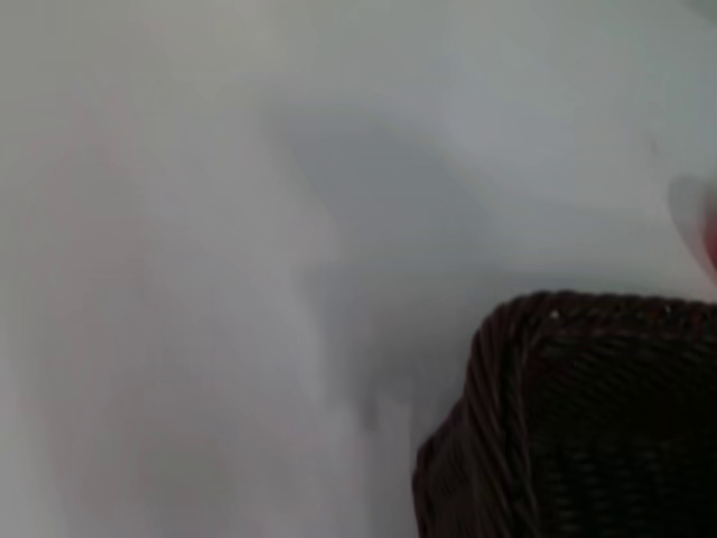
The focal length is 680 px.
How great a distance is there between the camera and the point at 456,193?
1.142 feet

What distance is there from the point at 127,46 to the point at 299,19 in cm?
9.1

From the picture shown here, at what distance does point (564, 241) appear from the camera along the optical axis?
0.361 m

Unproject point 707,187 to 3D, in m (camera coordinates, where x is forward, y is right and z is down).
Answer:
(0.428, 0.221, -0.052)

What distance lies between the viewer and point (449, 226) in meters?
0.337

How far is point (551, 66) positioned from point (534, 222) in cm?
11.7

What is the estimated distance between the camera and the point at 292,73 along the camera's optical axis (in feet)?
1.118

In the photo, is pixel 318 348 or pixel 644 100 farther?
pixel 644 100

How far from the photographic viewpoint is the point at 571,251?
360 millimetres

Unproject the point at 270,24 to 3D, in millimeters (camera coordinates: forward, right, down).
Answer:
(347, -41, -125)

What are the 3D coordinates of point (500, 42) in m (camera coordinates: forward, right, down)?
(0.409, 0.089, -0.137)

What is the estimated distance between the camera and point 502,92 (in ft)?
1.287

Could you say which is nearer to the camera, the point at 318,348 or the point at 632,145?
the point at 318,348

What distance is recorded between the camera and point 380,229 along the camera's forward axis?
0.321 m

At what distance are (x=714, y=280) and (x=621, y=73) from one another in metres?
0.145

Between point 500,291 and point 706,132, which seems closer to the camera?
point 500,291

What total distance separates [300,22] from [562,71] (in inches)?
6.61

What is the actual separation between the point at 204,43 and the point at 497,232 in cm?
17.1

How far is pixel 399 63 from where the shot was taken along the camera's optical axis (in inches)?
14.60

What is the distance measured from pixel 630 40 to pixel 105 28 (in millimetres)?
337

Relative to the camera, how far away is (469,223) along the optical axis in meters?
0.343
